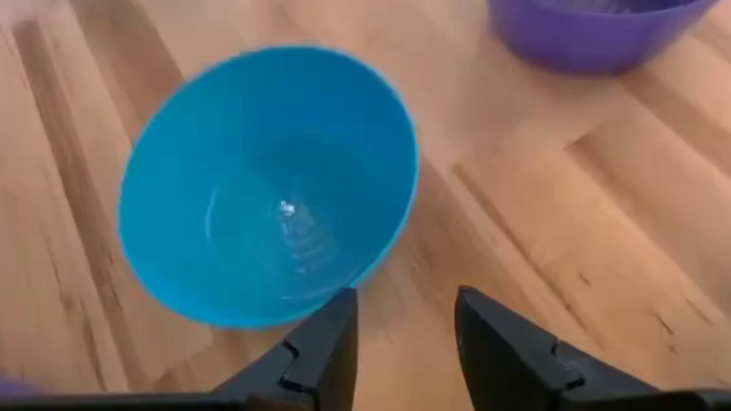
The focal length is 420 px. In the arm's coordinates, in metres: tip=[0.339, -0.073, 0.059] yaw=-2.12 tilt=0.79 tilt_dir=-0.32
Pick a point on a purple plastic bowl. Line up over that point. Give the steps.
Purple plastic bowl: pixel (579, 36)
Where the gripper would land: (433, 344)
Error right in the image ≈ 0.071 m
Error up in the image ≈ 0.120 m
Image right, in the arm's axes = (cos(yaw), sin(yaw)) = (cos(-2.12), sin(-2.12)) = (-0.522, -0.853)
Image up, in the arm's axes = (-sin(yaw), cos(yaw)) = (0.853, -0.522)
Move = error right × image right + error up × image up = 0.071 × (-0.522, -0.853) + 0.120 × (0.853, -0.522) = (0.065, -0.123) m
New position = tip + move = (0.339, -0.073) + (0.065, -0.123) = (0.404, -0.196) m
Distance to move = √(0.065² + (-0.123)²) = 0.139 m
Lined up before moving (within 0.02 m)? 0.139 ≥ 0.02, so no
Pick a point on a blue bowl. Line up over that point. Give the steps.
Blue bowl: pixel (270, 181)
Where the gripper would land: (433, 344)
Error right in the image ≈ -0.074 m
Error up in the image ≈ 0.079 m
Image right, in the arm's axes = (cos(yaw), sin(yaw)) = (cos(-2.12), sin(-2.12)) = (-0.522, -0.853)
Image up, in the arm's axes = (-sin(yaw), cos(yaw)) = (0.853, -0.522)
Move = error right × image right + error up × image up = -0.074 × (-0.522, -0.853) + 0.079 × (0.853, -0.522) = (0.106, 0.022) m
New position = tip + move = (0.339, -0.073) + (0.106, 0.022) = (0.445, -0.051) m
Distance to move = √(0.106² + 0.022²) = 0.108 m
Lined up before moving (within 0.02 m)? 0.108 ≥ 0.02, so no
